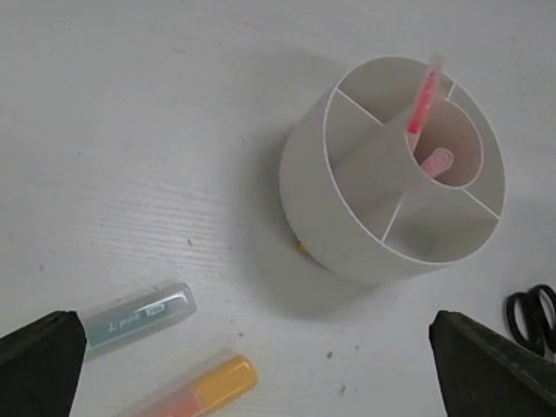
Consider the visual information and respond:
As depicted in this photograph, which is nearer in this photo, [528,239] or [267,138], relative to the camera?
[267,138]

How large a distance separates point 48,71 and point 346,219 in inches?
8.80

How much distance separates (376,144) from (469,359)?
27.0 centimetres

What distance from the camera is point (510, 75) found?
60.0 cm

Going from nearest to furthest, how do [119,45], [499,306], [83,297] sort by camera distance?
1. [83,297]
2. [119,45]
3. [499,306]

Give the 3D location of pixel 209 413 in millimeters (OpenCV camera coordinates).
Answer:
(-44, 131, 366)

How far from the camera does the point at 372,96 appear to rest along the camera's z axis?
1.368 ft

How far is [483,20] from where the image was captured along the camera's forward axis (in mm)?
608

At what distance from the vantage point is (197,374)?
38.1 cm

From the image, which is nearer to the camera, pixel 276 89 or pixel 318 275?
pixel 318 275

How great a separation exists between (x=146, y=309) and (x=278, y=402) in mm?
113

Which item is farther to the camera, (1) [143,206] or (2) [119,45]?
(2) [119,45]

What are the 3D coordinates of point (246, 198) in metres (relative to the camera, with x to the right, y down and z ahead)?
(-0.023, -0.007, 0.435)

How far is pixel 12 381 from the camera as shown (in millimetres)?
109

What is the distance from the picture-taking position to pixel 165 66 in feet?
1.444

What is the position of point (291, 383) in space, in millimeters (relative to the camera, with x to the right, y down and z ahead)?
(9, 123, 406)

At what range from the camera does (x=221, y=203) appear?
1.396ft

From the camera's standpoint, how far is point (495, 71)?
0.592 m

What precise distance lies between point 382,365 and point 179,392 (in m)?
0.162

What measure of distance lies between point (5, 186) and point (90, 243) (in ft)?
0.204

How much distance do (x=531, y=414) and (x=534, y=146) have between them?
0.546 m

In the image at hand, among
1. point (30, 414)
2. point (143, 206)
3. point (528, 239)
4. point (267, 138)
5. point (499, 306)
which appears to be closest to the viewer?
point (30, 414)

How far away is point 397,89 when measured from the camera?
0.424 metres
